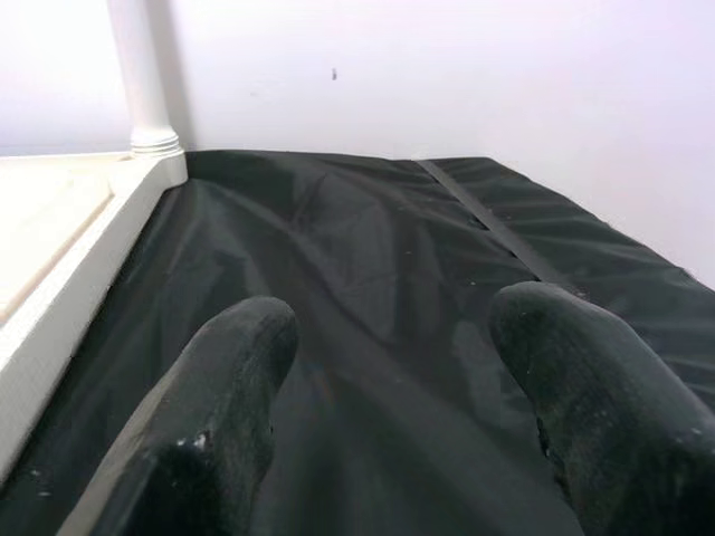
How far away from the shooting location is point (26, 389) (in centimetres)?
20.3

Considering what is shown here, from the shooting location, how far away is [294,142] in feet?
1.690

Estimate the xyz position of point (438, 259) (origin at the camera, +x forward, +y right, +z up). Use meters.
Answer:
(0.335, 0.060, 0.003)

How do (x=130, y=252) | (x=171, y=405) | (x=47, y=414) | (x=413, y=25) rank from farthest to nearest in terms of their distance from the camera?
(x=413, y=25)
(x=130, y=252)
(x=47, y=414)
(x=171, y=405)

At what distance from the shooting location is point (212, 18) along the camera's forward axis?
0.461 m

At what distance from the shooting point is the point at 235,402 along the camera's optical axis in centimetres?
6.5

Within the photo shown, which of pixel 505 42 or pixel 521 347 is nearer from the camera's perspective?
pixel 521 347

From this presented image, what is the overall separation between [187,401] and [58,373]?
0.212 meters

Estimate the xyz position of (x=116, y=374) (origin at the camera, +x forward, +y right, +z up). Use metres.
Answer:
(0.231, -0.124, -0.057)

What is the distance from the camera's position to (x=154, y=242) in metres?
0.359

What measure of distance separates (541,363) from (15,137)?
1.929 feet

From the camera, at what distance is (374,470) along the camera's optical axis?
0.596 ft

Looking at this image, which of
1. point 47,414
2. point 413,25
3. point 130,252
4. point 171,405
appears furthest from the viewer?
point 413,25

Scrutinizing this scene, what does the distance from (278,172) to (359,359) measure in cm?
27.9

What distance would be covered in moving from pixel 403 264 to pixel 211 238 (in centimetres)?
15.9

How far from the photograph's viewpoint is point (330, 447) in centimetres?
19.3

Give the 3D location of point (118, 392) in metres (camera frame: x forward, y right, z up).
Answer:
(0.220, -0.117, -0.063)

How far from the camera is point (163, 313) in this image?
27.8 centimetres

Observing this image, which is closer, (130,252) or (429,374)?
(429,374)

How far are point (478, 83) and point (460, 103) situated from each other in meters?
0.028

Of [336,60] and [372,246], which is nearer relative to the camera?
[372,246]

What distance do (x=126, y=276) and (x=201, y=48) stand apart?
28.2cm

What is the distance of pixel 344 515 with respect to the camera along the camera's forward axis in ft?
0.536
